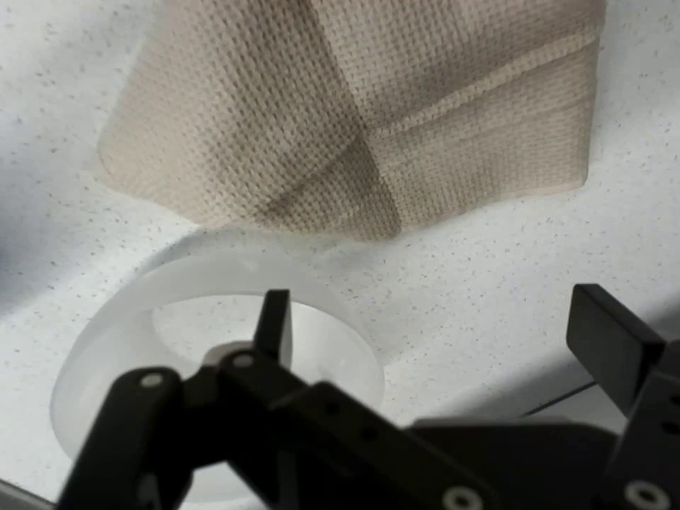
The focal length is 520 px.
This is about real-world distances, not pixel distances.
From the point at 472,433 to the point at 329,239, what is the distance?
27.9 centimetres

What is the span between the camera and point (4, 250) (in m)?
0.319

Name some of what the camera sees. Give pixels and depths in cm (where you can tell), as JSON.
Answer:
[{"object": "bowl", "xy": [116, 340]}, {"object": "towel", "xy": [357, 120], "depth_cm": 30.5}]

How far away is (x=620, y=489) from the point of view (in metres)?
0.071

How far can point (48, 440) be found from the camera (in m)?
0.433

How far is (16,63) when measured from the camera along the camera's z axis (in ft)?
0.850

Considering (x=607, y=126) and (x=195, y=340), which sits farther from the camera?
(x=195, y=340)

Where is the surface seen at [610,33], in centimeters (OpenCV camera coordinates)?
(16.5, -13.5, 31.6)

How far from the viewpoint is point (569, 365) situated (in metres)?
0.522

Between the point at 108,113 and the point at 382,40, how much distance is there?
155 millimetres

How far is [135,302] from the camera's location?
10.57 inches

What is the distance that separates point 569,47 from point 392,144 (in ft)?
0.373

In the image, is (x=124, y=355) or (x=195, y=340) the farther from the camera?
(x=195, y=340)

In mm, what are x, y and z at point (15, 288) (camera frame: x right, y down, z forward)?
(-214, 22, 338)

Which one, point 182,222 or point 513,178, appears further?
point 513,178

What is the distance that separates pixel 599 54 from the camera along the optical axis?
323 mm

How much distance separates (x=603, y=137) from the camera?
36.2 cm

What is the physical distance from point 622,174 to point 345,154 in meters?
0.219
